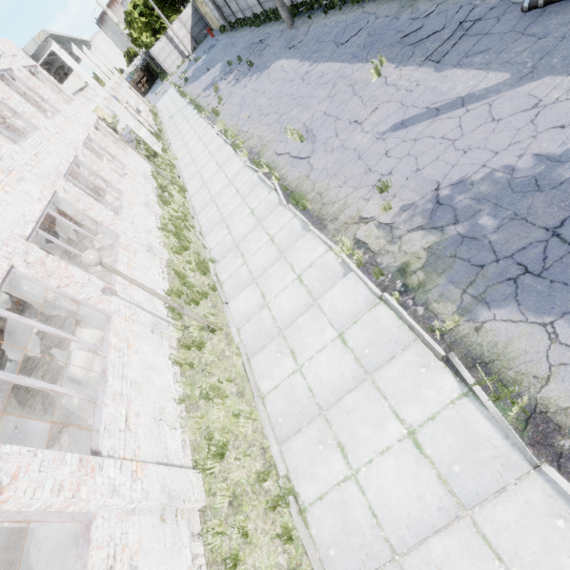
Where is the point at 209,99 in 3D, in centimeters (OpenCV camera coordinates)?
(-548, -1339, 2242)

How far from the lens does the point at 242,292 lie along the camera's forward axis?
26.5 ft

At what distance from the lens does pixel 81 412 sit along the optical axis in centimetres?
743

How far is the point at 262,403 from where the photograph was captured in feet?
19.2

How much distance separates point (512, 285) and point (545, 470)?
236 centimetres

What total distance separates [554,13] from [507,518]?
9.63 metres

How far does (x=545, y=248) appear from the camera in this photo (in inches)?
174

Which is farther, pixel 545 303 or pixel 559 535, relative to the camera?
pixel 545 303

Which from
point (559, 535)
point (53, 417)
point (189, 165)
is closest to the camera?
point (559, 535)

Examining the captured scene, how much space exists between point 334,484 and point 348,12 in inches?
731

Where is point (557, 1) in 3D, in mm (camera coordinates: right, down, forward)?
(5814, -6048, 6693)

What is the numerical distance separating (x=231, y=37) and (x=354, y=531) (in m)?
39.4

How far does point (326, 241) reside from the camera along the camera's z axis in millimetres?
7000

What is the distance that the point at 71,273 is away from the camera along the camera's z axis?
7053mm

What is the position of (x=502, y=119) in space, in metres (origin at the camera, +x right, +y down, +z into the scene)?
(4.25, -3.22, 6.05)

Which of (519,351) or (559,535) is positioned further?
(519,351)

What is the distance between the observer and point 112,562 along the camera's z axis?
395 centimetres

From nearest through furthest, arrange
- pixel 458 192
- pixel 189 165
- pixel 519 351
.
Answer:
pixel 519 351 → pixel 458 192 → pixel 189 165

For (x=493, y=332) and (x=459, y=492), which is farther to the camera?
(x=493, y=332)

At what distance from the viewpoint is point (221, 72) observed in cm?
2487

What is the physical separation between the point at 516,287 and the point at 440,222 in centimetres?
180

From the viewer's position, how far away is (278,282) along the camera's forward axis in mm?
7468

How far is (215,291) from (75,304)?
3.40 meters
